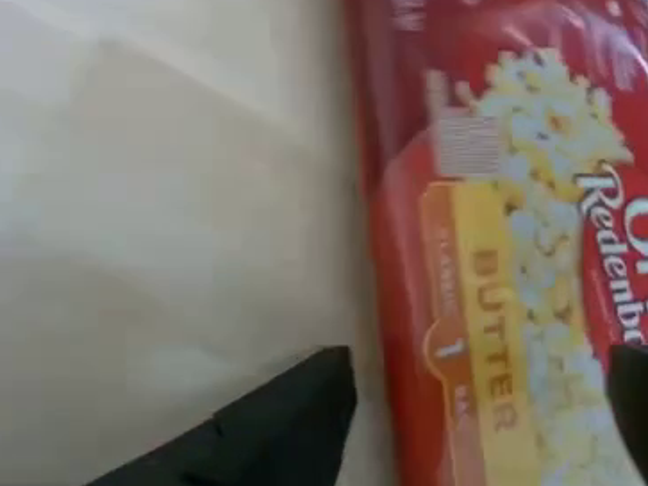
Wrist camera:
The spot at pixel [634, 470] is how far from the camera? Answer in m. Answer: Roughly 0.107 metres from the viewpoint.
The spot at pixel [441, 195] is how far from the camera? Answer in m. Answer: Maybe 0.111 metres.
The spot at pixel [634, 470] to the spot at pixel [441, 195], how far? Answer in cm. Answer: Around 6.8 centimetres, point to point.
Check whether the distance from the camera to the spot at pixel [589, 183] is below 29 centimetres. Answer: yep
